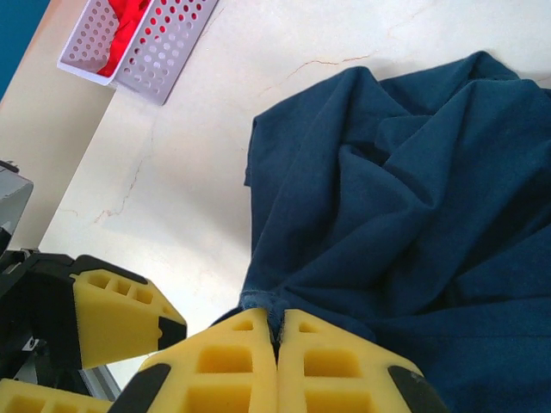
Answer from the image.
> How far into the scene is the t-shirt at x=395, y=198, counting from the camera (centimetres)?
19.7
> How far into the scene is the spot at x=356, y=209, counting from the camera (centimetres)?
22.7
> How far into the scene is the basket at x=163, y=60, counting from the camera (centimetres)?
46.3
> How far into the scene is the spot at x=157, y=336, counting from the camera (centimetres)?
18.0
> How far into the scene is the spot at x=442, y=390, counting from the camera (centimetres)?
18.1
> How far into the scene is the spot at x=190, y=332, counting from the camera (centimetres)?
33.4
